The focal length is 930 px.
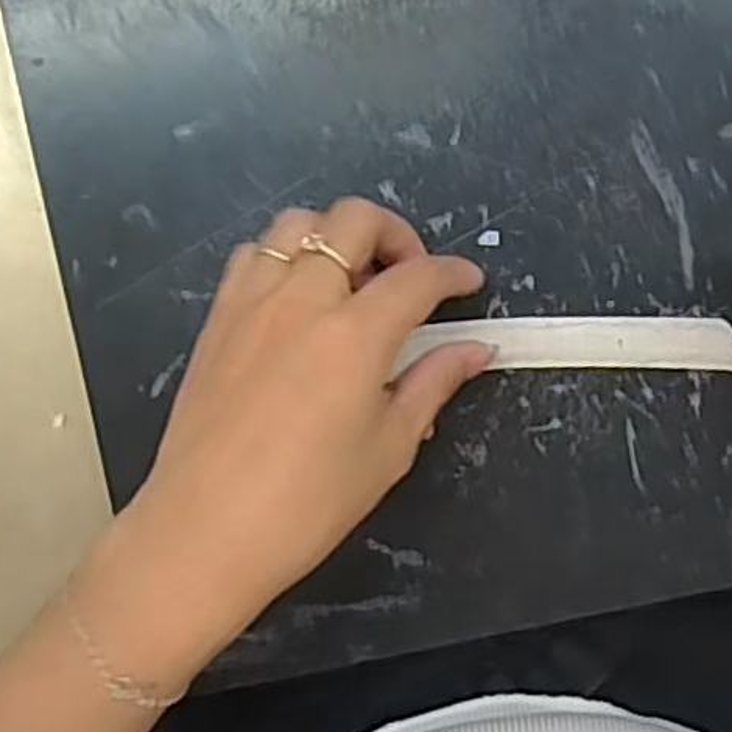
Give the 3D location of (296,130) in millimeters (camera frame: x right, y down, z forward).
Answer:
(-26, -88, 341)

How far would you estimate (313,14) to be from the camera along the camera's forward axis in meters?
0.334

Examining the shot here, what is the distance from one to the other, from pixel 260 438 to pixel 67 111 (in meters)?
0.163

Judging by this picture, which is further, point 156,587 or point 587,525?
point 587,525

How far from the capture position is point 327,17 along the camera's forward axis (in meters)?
0.334

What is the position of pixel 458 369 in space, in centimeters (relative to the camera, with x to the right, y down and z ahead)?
(3.2, 0.1, 31.8)

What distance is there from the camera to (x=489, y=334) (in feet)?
1.131

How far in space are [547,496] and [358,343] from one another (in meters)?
0.122

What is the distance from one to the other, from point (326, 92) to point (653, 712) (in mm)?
268

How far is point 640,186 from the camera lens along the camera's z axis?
1.095 ft

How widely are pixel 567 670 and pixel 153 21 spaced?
295 millimetres

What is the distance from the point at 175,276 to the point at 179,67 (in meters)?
0.078

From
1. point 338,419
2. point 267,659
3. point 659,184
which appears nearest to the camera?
point 338,419

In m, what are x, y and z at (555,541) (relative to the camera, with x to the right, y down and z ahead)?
(0.071, 0.065, 0.352)

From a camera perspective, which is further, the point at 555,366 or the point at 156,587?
the point at 555,366

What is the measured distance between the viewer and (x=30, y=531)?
0.392m

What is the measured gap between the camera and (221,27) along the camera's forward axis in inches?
13.27

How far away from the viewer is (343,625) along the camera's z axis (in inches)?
14.42

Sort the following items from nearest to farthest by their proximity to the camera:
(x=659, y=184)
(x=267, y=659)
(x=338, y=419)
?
(x=338, y=419)
(x=659, y=184)
(x=267, y=659)

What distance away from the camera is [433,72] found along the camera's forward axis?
33.4 centimetres

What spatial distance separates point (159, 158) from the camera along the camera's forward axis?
0.347 m

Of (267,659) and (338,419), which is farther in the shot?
(267,659)

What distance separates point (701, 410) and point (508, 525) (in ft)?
0.276
